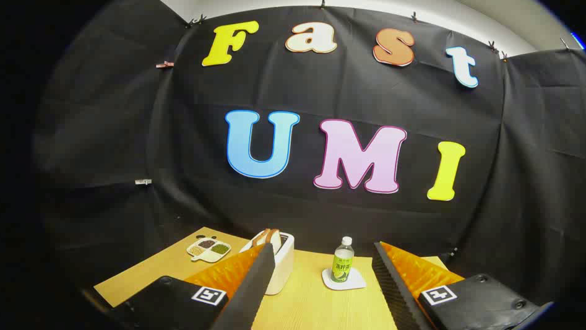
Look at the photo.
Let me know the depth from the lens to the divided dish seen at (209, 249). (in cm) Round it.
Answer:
It's about 72 cm away.
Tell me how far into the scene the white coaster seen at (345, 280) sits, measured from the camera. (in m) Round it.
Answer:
Depth: 0.55 m.
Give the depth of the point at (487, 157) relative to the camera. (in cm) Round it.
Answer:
It's roughly 62 cm from the lens.
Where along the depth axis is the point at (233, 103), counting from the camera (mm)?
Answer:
I'd estimate 856 mm.
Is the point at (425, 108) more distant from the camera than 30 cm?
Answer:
Yes.
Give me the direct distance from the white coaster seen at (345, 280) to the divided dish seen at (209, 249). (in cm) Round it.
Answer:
It comes to 54 cm.
